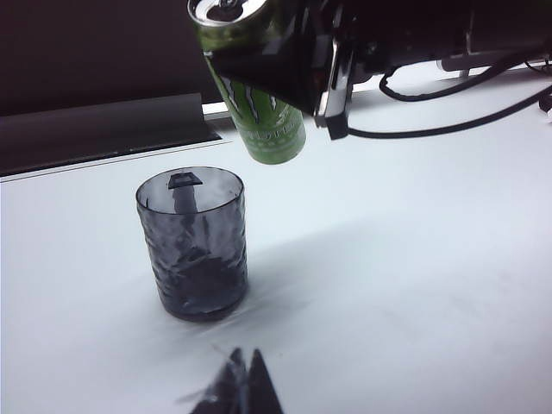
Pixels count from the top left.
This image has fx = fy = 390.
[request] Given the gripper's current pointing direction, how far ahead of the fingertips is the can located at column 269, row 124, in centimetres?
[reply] 22.5
